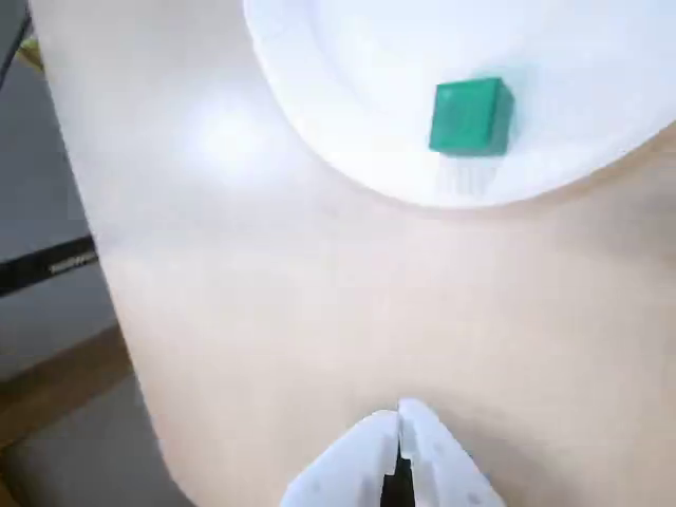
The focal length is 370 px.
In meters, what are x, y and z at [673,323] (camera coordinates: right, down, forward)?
(0.135, 0.017, 0.132)

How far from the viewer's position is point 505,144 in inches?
5.31

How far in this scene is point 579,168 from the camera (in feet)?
0.408

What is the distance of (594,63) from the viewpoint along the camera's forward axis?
11.4 cm

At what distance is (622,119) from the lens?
0.373 feet

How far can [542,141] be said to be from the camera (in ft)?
0.424

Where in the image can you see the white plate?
(349, 63)

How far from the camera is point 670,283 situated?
0.422 ft

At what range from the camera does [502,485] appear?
0.200 m

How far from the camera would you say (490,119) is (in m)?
0.122
